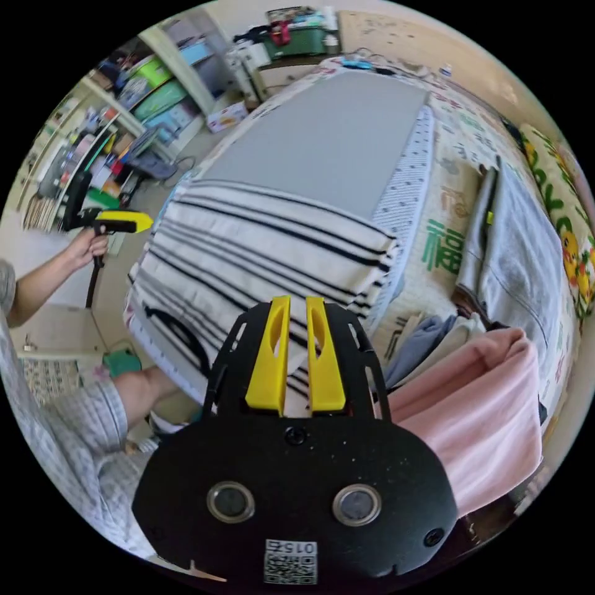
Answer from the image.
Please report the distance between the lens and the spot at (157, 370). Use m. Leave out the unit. 0.641
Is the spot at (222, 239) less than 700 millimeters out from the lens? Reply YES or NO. YES
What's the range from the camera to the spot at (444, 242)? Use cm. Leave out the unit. 33.8
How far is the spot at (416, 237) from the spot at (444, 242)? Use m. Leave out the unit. 0.085
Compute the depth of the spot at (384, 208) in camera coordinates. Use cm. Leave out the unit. 36.4
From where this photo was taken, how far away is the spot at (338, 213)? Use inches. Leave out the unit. 14.9
